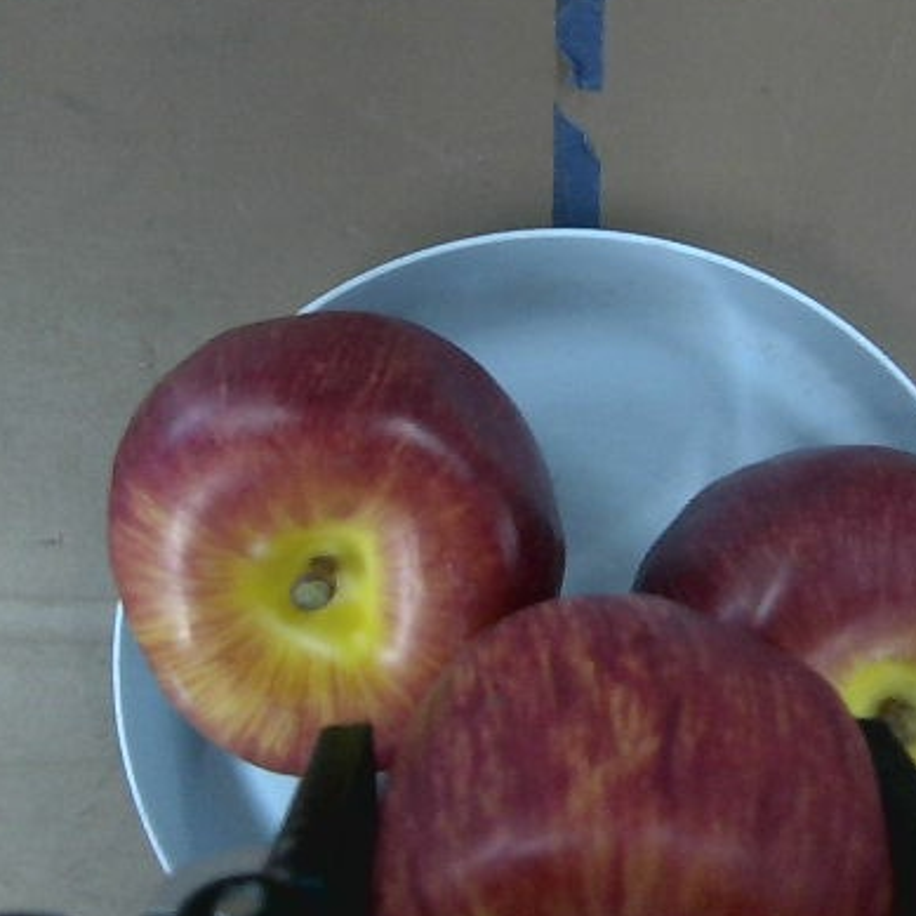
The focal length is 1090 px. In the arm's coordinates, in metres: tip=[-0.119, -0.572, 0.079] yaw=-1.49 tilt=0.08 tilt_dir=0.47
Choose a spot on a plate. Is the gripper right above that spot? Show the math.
Plate: at (681, 368)
Where the gripper would land: (590, 637)
Error right in the image ~ 0.020 m
Error up in the image ~ 0.059 m
Image right, in the arm's axes = (cos(yaw), sin(yaw)) = (cos(-1.49), sin(-1.49)) = (0.081, -0.997)
Image up, in the arm's axes = (-sin(yaw), cos(yaw)) = (0.997, 0.081)
Move = error right * image right + error up * image up = 0.020 * (0.081, -0.997) + 0.059 * (0.997, 0.081) = (0.060, -0.015) m
New position = tip + move = (-0.119, -0.572) + (0.060, -0.015) = (-0.059, -0.587) m
Distance to move = sqrt(0.060**2 + (-0.015)**2) = 0.062 m
Lined up (within 0.02 m)? 0.062 >= 0.02, so no
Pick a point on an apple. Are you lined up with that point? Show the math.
Apple: at (622, 735)
Where the gripper would land: (590, 637)
Error right in the image ~ 0.002 m
Error up in the image ~ 0.020 m (as if seen from straight overhead; perspective puts the point's pixel below the landing spot)
Image right, in the arm's axes = (cos(yaw), sin(yaw)) = (cos(-1.49), sin(-1.49)) = (0.081, -0.997)
Image up, in the arm's axes = (-sin(yaw), cos(yaw)) = (0.997, 0.081)
Move = error right * image right + error up * image up = 0.002 * (0.081, -0.997) + 0.020 * (0.997, 0.081) = (0.020, 0.000) m
New position = tip + move = (-0.119, -0.572) + (0.020, 0.000) = (-0.099, -0.572) m
Distance to move = sqrt(0.020**2 + 0.000**2) = 0.02000 m
Lined up (within 0.02 m)? 0.02000 >= 0.02, so no
